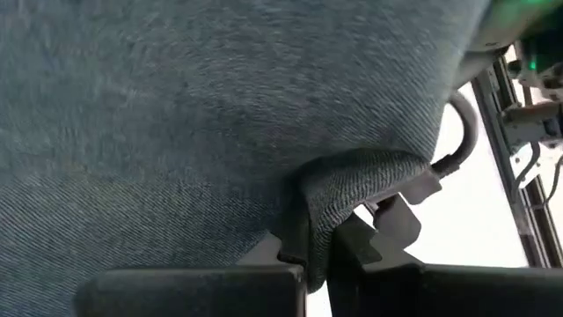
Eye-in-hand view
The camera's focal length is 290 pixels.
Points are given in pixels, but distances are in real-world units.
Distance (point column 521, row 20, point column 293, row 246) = 157 mm.
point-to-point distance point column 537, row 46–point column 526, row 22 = 35 mm.
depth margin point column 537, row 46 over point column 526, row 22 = 23 mm.
